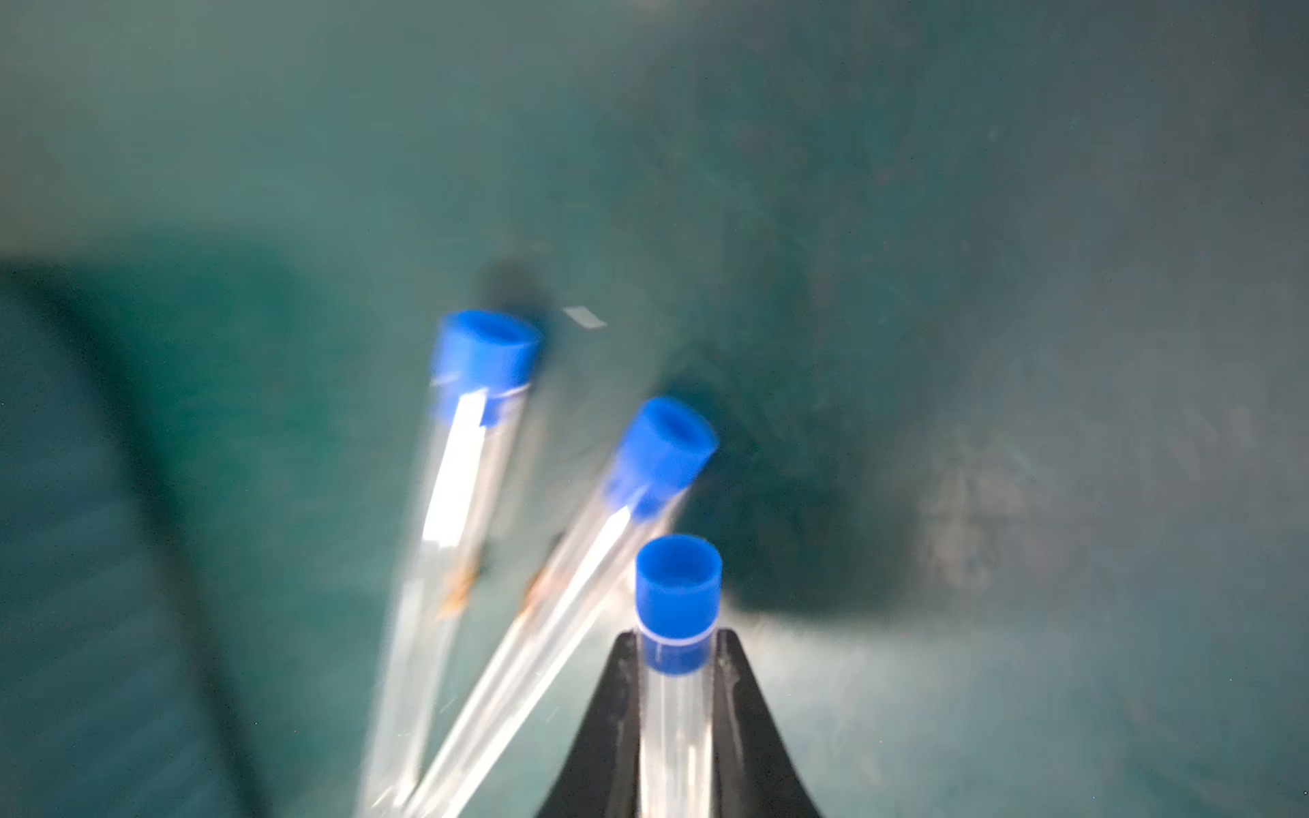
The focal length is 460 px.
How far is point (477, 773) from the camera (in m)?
0.14
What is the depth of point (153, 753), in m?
0.13
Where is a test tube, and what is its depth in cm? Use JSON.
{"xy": [670, 441], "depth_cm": 9.2}
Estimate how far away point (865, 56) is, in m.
0.08
